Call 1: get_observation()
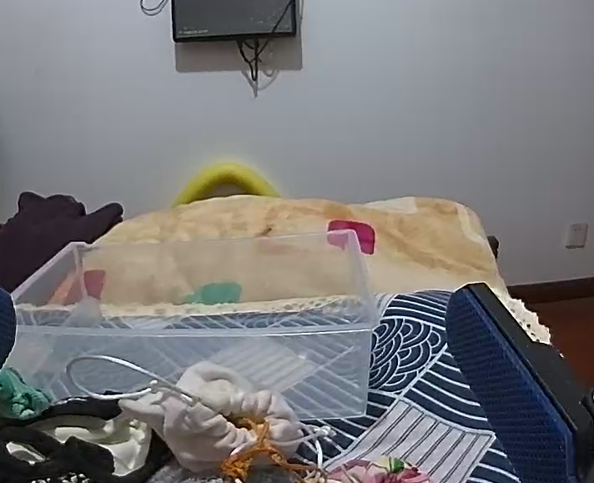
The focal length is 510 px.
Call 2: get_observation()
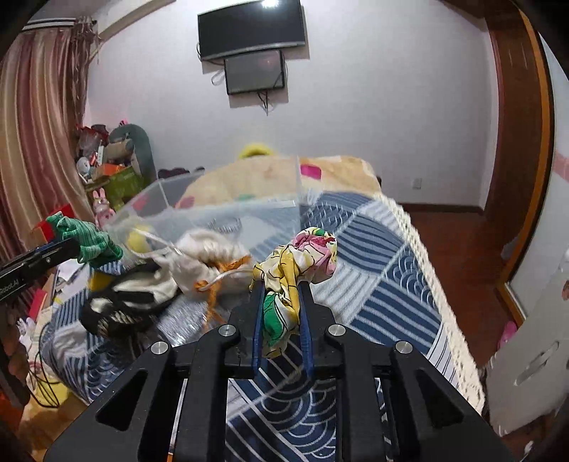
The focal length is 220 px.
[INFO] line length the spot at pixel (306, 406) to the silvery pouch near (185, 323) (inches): 4.3
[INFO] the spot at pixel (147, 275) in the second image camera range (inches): 8.0
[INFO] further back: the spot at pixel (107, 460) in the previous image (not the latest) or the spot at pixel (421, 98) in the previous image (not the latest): spot at pixel (421, 98) in the previous image (not the latest)
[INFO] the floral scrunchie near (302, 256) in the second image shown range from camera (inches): 4.6
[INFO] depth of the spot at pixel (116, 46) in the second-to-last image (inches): 61.8
